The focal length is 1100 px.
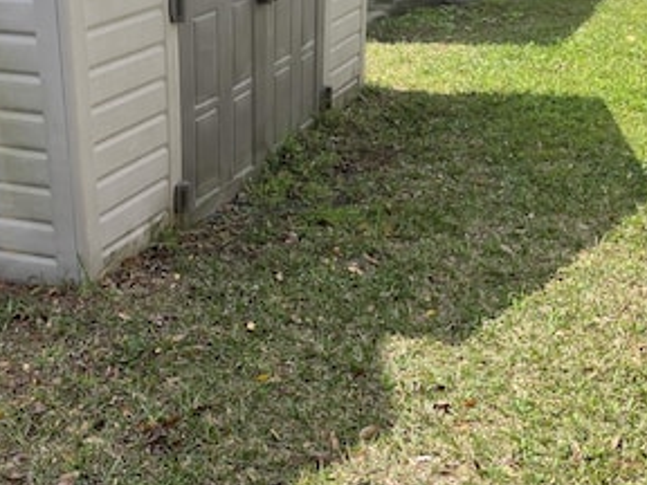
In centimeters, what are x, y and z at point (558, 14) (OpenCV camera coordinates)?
(198, -194, 953)

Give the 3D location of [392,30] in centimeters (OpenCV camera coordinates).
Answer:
(56, -177, 926)

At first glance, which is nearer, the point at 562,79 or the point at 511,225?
the point at 511,225

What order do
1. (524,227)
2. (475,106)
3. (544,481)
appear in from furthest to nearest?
(475,106)
(524,227)
(544,481)

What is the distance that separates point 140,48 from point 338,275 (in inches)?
47.8

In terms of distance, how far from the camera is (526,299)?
4.28 meters

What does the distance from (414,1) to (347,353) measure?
720cm

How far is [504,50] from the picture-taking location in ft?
27.0

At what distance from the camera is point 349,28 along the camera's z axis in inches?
271

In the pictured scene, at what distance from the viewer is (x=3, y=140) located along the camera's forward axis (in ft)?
13.4

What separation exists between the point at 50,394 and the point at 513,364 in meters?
1.57

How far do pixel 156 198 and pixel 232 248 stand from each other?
15.6 inches

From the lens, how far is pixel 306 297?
4.30 m

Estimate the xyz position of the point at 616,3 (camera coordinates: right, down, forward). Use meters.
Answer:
(2.56, -2.10, 9.89)

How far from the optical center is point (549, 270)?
4537 millimetres

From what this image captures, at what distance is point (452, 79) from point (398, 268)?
3.25 m

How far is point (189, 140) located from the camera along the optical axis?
4.86 m

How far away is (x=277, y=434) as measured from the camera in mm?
3410

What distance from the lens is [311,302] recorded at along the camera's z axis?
168 inches

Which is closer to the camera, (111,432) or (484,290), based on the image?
(111,432)

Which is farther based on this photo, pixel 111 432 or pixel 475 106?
pixel 475 106

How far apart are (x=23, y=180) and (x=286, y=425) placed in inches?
57.9

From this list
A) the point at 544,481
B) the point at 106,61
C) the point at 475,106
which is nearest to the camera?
the point at 544,481
